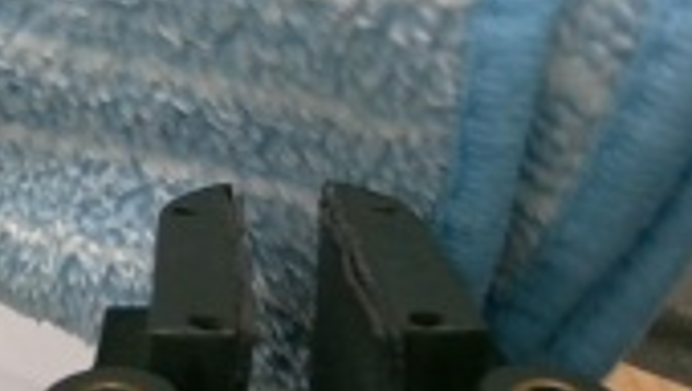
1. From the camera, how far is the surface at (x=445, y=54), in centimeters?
~11.9 cm.
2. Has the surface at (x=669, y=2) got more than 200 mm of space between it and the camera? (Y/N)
N.
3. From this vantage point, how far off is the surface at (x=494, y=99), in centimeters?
~11.7 cm.
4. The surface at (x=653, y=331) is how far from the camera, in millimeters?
~1431 mm.
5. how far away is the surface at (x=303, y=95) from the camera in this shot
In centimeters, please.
~12.6 cm.
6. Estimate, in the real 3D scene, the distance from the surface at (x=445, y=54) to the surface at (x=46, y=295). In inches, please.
~2.8 in.
